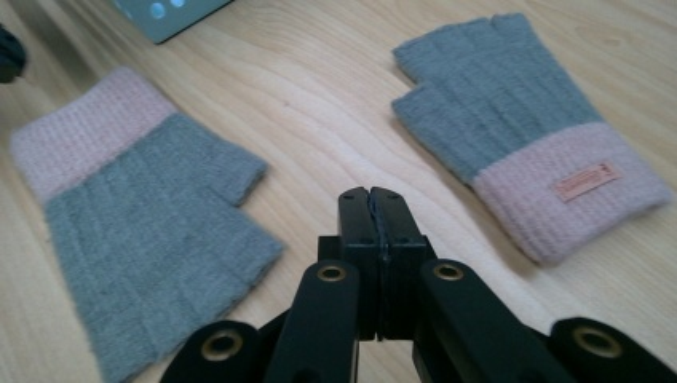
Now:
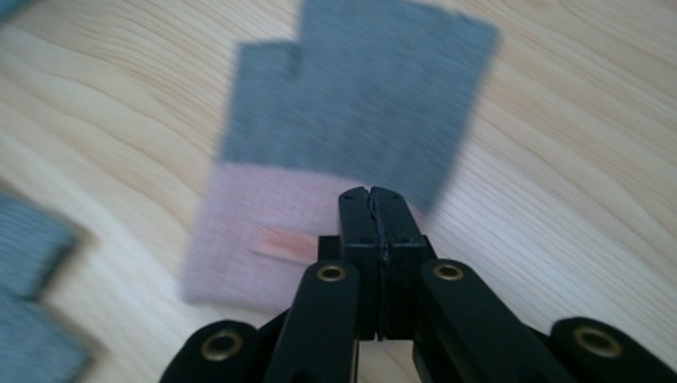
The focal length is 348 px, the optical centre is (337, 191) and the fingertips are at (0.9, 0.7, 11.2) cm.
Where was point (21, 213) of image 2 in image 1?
[227, 147]
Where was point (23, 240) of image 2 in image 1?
[231, 164]
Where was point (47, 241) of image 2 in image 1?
[251, 167]
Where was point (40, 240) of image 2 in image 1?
[246, 166]
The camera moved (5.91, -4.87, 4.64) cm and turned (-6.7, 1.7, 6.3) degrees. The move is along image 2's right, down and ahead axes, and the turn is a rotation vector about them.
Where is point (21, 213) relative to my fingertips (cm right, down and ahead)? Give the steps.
Match in image 1: (227, 147)
Lens distortion: small
Corrected for the turn = (227, 147) rotated by (6.7, -1.7, -6.3) degrees = (207, 118)
Parallax in x = 207 - 21 = 186 px
Pixels from centre = 207 - 337 = -130 px
Depth = (focal length * move right - pixels from centre * move ahead) / parallax = (348 * 5.91 - (-130) * 4.64) / 186 = (2056.68 - (-603.2)) / 186 = 2659.88 / 186 = 14.3 cm
Right of the camera = (x - centre x) * depth / focal length = (21 - 337) * 14.3 / 348 = -13.0 cm
Down from the camera = (y - centre y) * depth / focal length = (213 - 191) * 14.3 / 348 = 0.9 cm
From the fingertips = (right, down, depth) - fingertips = (-13.0, 0.9, 14.3) - (0.9, 0.7, 11.2) = (-13.9, 0.2, 3.1) cm
Between the fingers? no
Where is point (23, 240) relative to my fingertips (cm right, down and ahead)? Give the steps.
Match in image 1: (231, 164)
Lens distortion: small
Corrected for the turn = (231, 164) rotated by (6.7, -1.7, -6.3) degrees = (213, 135)
Parallax in x = 213 - 23 = 190 px
Pixels from centre = 213 - 337 = -124 px
Depth = (focal length * move right - pixels from centre * move ahead) / parallax = (348 * 5.91 - (-124) * 4.64) / 190 = (2056.68 - (-575.36)) / 190 = 2632.04 / 190 = 13.9 cm
Right of the camera ≈ -12.7 cm
Down from the camera ≈ 2.0 cm
From the fingertips = (right, down, depth) - fingertips = (-12.7, 2.0, 13.9) - (0.9, 0.7, 11.2) = (-13.6, 1.3, 2.7) cm
Between the fingers? no
